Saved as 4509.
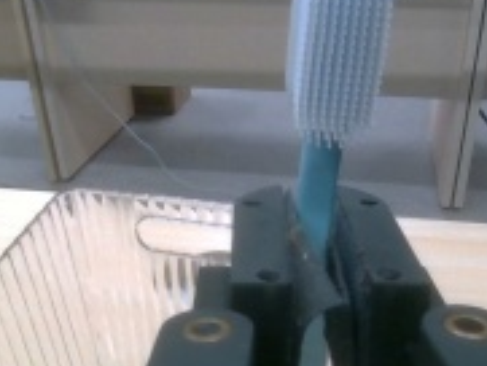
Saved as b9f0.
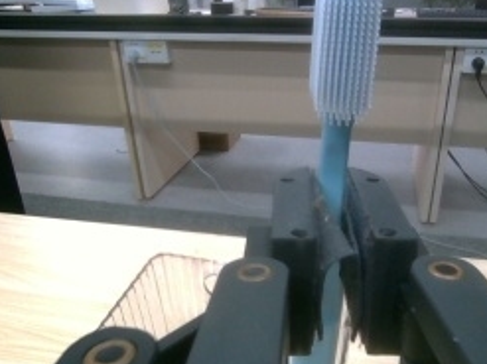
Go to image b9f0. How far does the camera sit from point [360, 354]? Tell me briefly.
Approximately 0.31 m.
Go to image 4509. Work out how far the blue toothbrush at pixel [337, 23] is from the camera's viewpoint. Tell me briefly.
The blue toothbrush at pixel [337, 23] sits about 0.08 m away.
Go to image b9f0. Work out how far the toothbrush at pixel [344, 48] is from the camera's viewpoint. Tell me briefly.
That's 0.08 m.
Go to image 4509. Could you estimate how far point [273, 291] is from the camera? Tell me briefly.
Close to 0.08 m.
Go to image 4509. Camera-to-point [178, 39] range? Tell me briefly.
1.52 m, roughly.
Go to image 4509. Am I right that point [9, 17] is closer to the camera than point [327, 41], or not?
No.
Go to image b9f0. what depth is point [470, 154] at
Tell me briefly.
Somewhere near 1.93 m.
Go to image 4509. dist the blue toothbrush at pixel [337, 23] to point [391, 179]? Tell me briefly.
The distance is about 1.71 m.
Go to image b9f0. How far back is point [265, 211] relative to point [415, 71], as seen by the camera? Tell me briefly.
My estimate is 0.39 m.
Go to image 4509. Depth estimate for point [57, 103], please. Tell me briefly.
1.70 m or so.
